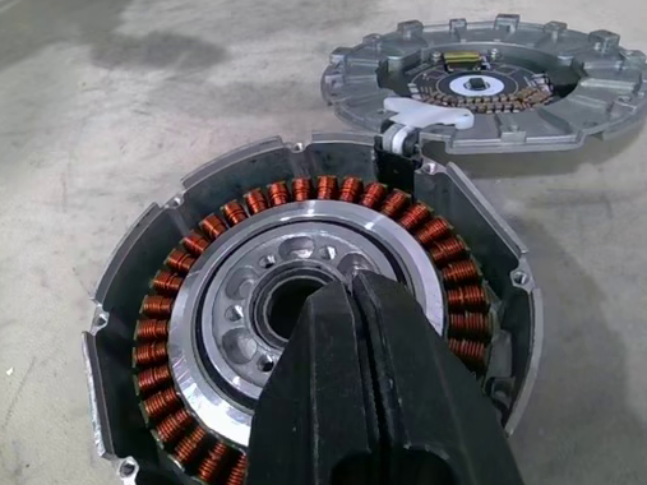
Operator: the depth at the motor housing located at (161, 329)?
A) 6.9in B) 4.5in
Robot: B)
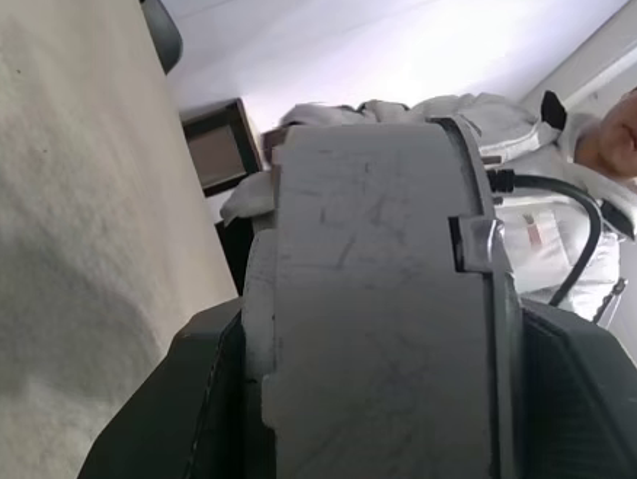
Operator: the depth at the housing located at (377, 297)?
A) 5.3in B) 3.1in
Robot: B)
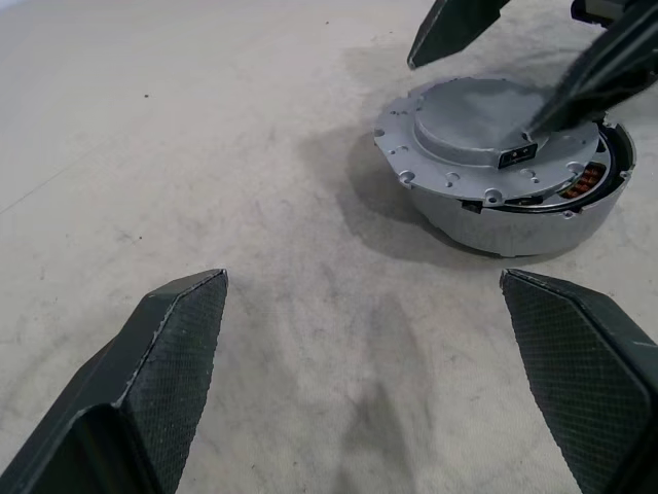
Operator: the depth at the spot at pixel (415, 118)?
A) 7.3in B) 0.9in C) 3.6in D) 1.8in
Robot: A)
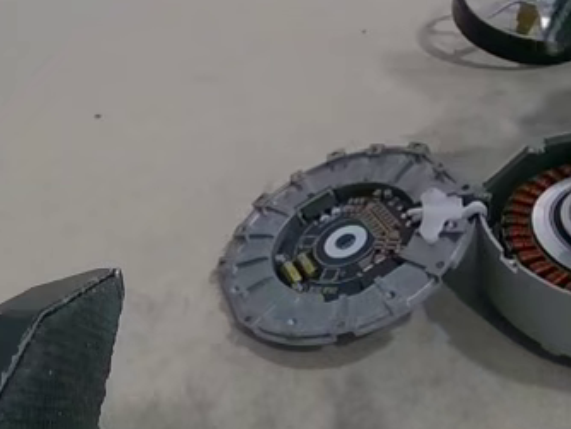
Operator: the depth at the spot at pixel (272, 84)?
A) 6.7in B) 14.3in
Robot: B)
